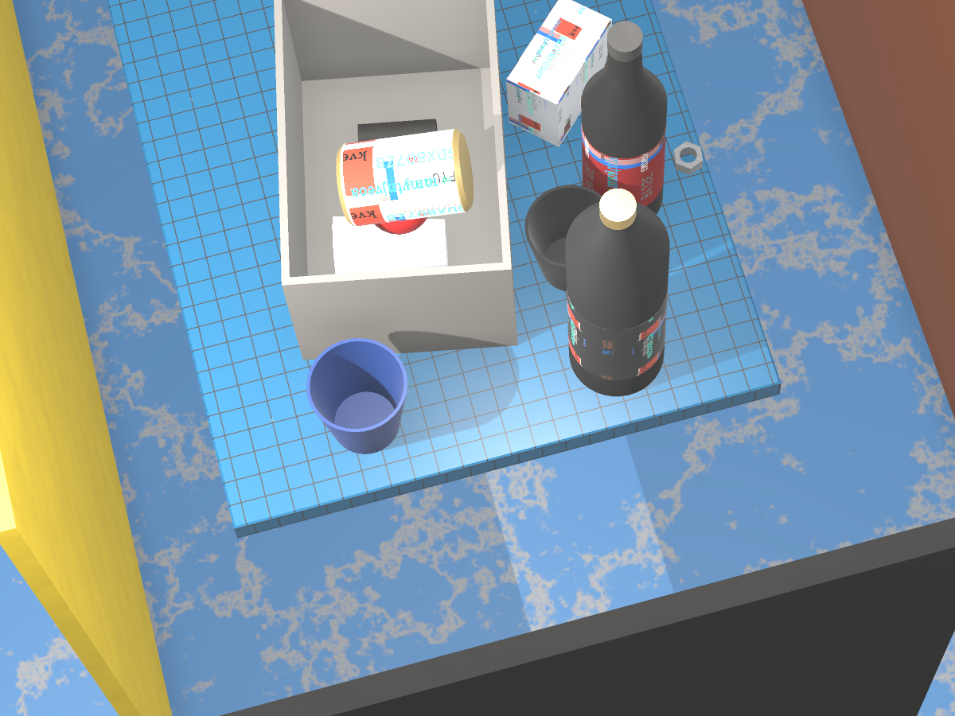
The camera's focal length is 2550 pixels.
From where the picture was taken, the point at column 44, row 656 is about 3.10 m away.
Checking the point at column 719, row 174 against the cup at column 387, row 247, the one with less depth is the cup at column 387, row 247.
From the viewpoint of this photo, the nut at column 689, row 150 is 2.43 m away.
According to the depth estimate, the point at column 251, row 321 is 2.39 m from the camera.
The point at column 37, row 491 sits 2.35 m from the camera.
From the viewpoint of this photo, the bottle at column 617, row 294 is 2.13 m away.
